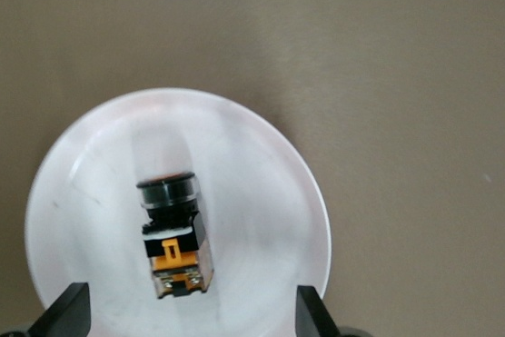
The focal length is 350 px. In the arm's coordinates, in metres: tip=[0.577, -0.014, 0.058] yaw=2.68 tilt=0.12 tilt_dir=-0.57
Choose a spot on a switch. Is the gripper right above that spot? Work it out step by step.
Switch: at (173, 235)
Spot straight below the gripper: (207, 264)
Offset right in the picture ≈ -0.016 m
Offset up in the picture ≈ 0.021 m
Picture right, in the arm's axes = (cos(yaw), sin(yaw)) = (cos(2.68), sin(2.68)) = (-0.895, 0.445)
Picture up, in the arm's axes = (-sin(yaw), cos(yaw)) = (-0.445, -0.895)
Move = offset right × picture right + offset up × picture up = -0.016 × (-0.895, 0.445) + 0.021 × (-0.445, -0.895) = (0.005, -0.026) m
Goal = tip + move = (0.577, -0.014) + (0.005, -0.026) = (0.582, -0.040) m
Distance to move = √(0.005² + (-0.026)²) = 0.026 m
Lined up (within 0.02 m)? 0.026 ≥ 0.02, so no
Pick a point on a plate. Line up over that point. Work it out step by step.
Plate: at (281, 220)
Spot straight below the gripper: (207, 264)
Offset right in the picture ≈ 0.042 m
Offset up in the picture ≈ 0.022 m
Picture right, in the arm's axes = (cos(yaw), sin(yaw)) = (cos(2.68), sin(2.68)) = (-0.895, 0.445)
Picture up, in the arm's axes = (-sin(yaw), cos(yaw)) = (-0.445, -0.895)
Move = offset right × picture right + offset up × picture up = 0.042 × (-0.895, 0.445) + 0.022 × (-0.445, -0.895) = (-0.047, -0.001) m
Goal = tip + move = (0.577, -0.014) + (-0.047, -0.001) = (0.530, -0.015) m
Distance to move = √((-0.047)² + (-0.001)²) = 0.047 m
Lined up to begin with (within 0.02 m)? 0.047 ≥ 0.02, so no
